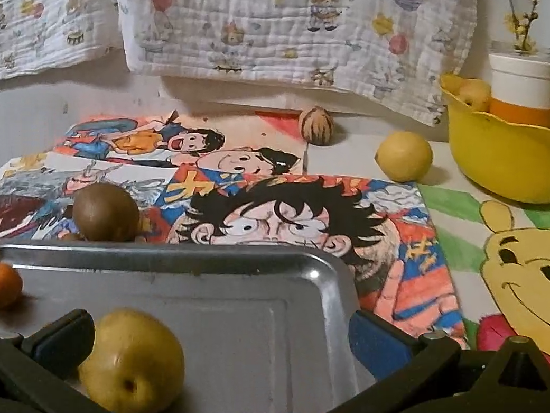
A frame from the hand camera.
Query: Can you estimate how wide the striped nut-like fruit actually is in centimeters? Roughly is fine. Say it as you would aloud.
Result: four centimetres
Query: please estimate depth for the metal tray
Give it in centimeters. Roughly is fine. Say it as you would aloud.
Result: twenty-five centimetres
